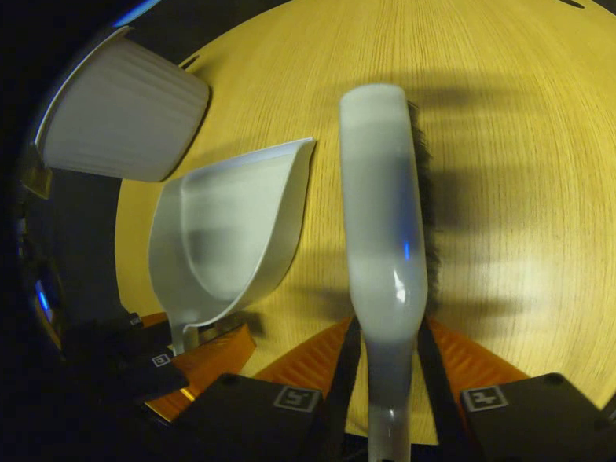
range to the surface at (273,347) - 19.7 cm
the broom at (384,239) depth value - 10.7 cm
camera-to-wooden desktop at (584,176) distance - 7.7 cm
